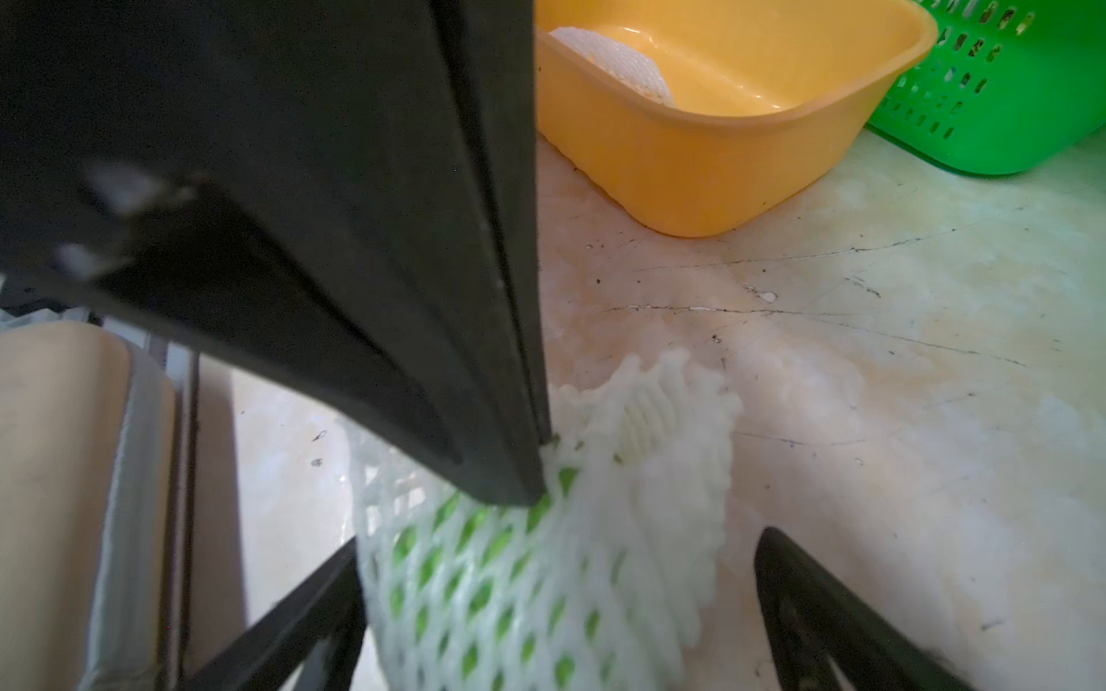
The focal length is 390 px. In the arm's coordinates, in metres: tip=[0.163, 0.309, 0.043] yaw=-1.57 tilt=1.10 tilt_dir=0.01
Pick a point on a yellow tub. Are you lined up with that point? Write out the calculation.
Yellow tub: at (781, 73)
Going straight down, the gripper lands at: (559, 560)
Gap right in the image ≈ 0.140 m
Gap up in the image ≈ 0.260 m
Image right, in the arm's axes = (cos(yaw), sin(yaw)) = (cos(-1.57), sin(-1.57)) = (0.001, -1.000)
Image up, in the arm's axes = (-sin(yaw), cos(yaw)) = (1.000, 0.001)
Move = gap right · image right + gap up · image up = 0.140 · (0.001, -1.000) + 0.260 · (1.000, 0.001) = (0.260, -0.140) m
Target = tip + move = (0.163, 0.309) + (0.260, -0.140) = (0.423, 0.169) m
Length of the move = √(0.260² + (-0.140)²) = 0.295 m
Lined up (within 0.02 m)? 0.295 ≥ 0.02, so no
